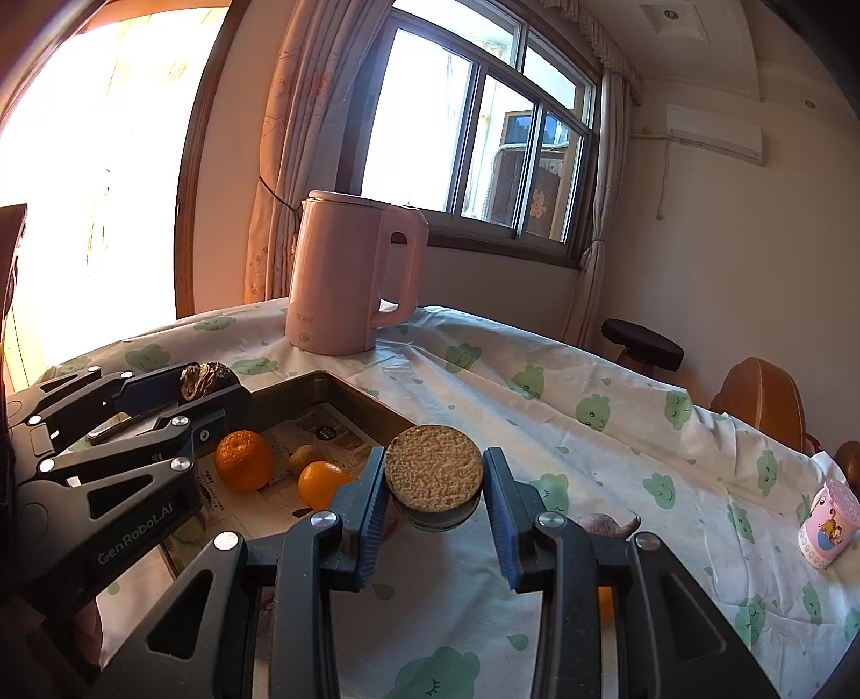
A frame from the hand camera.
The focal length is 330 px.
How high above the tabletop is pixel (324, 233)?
Its height is 15.5 cm.
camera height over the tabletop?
It's 19.0 cm up.
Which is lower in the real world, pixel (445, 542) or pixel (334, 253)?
Pixel (445, 542) is lower.
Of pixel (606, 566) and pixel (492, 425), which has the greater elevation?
It's pixel (606, 566).
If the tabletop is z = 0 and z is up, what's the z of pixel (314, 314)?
It's 4.9 cm up.
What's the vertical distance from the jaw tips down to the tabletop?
The tips are 10.1 cm up.
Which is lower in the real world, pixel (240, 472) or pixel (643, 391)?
It's pixel (240, 472).
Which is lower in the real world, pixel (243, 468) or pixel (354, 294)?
It's pixel (243, 468).
